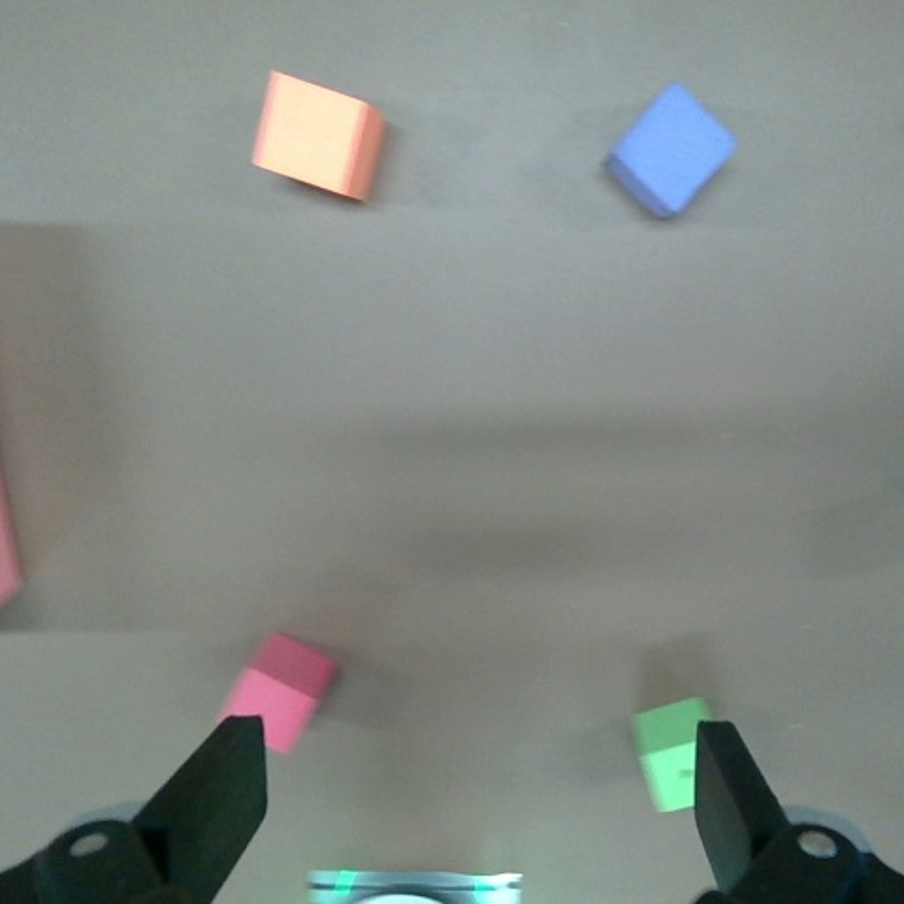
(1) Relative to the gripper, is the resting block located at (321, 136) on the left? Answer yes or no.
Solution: Yes
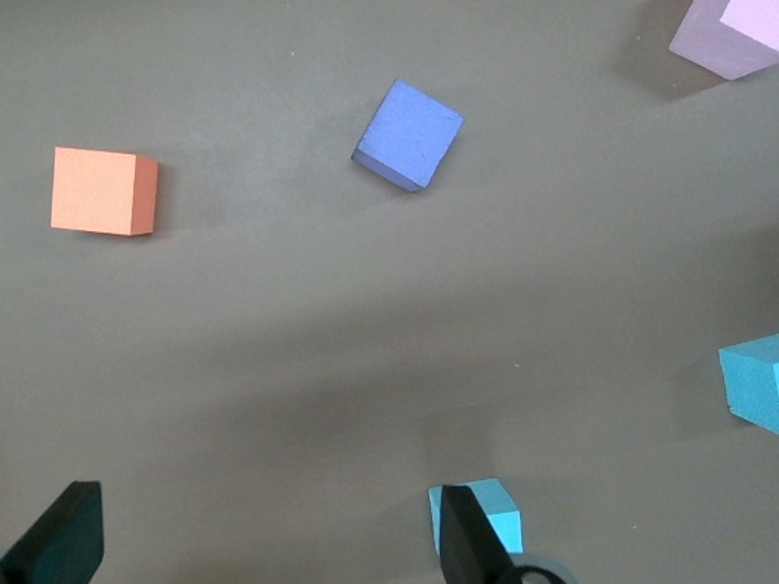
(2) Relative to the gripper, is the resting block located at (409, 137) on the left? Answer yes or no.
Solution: No
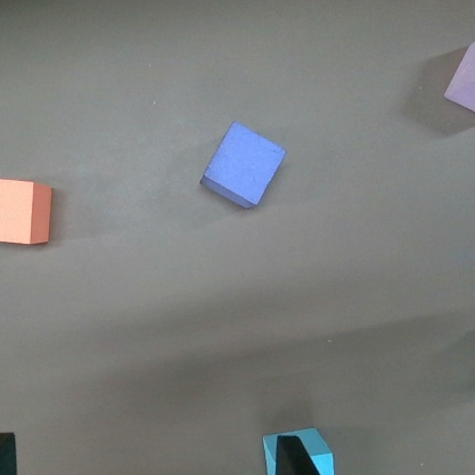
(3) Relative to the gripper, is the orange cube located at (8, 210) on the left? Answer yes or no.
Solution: Yes
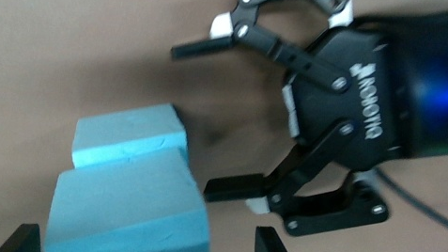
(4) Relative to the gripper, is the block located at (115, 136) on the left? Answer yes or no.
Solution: Yes
